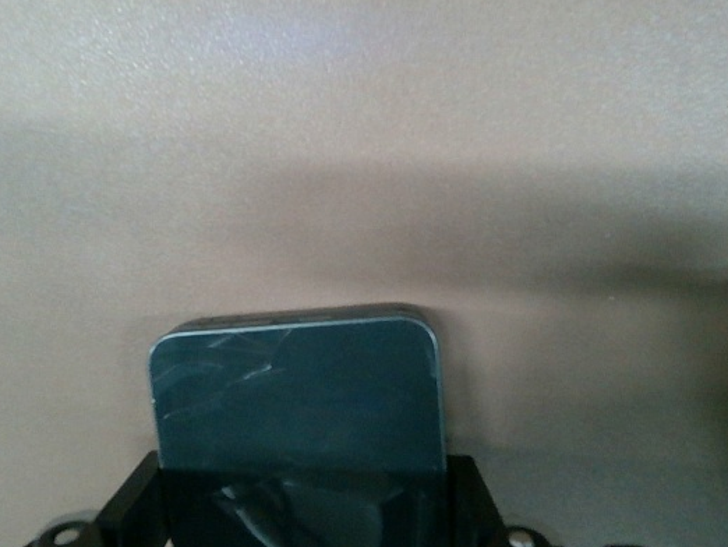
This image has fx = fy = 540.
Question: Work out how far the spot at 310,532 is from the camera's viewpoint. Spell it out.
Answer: One hundred forty millimetres.

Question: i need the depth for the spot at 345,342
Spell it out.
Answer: One hundred thirty-five millimetres.

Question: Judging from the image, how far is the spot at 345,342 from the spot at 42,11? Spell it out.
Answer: One hundred nine millimetres.

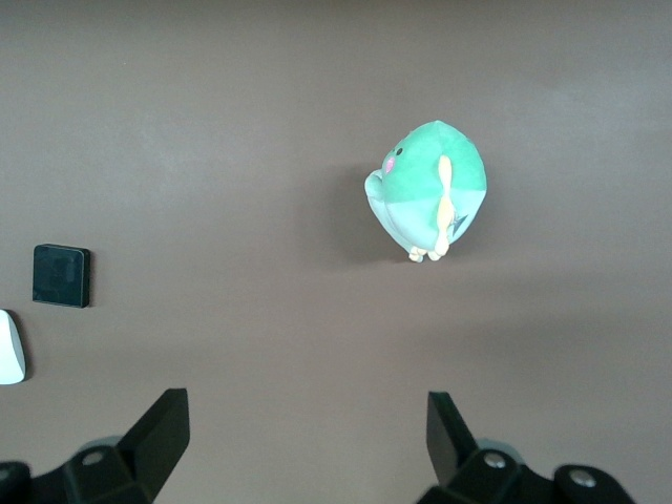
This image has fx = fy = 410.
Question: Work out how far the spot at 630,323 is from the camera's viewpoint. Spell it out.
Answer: Five hundred seventy millimetres.

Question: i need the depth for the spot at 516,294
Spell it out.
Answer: Five hundred seventy millimetres.

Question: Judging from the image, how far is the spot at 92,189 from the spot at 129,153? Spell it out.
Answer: Seventy-four millimetres.

